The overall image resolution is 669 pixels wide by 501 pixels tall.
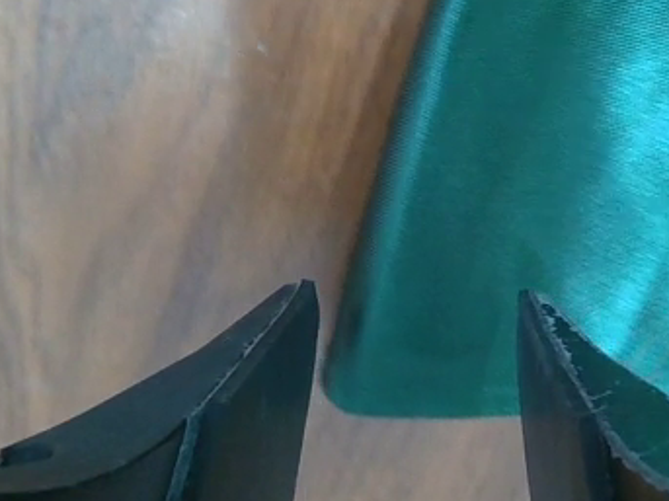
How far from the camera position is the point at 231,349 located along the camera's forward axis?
0.112 metres

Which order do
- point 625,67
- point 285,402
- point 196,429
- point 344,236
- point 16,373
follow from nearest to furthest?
point 196,429, point 285,402, point 625,67, point 344,236, point 16,373

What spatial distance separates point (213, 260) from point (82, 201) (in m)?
0.030

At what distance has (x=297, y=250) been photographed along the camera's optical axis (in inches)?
6.85

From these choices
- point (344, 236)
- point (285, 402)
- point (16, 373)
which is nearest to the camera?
point (285, 402)

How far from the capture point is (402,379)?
0.605 feet

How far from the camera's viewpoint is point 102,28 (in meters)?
0.154

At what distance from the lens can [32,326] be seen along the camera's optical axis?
0.186 meters

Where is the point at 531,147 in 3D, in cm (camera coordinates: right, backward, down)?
(4.2, -15.7, -2.2)

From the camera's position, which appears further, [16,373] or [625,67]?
[16,373]

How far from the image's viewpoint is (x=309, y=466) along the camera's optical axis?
20.1 centimetres

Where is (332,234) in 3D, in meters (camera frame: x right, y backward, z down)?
(0.000, -0.172, -0.004)

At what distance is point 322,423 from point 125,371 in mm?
48

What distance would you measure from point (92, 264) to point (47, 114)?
3.5 centimetres

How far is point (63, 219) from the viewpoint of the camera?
0.174 meters

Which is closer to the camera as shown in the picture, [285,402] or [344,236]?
[285,402]

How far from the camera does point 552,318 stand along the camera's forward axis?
0.398ft

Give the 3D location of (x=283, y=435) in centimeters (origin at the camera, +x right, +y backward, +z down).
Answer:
(-0.7, -12.3, 2.8)

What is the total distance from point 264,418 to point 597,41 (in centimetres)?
9.8

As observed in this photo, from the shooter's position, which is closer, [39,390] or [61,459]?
[61,459]

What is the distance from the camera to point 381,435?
19.6 cm

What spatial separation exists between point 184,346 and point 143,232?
3.0cm

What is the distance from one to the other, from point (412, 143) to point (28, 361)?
0.339 feet
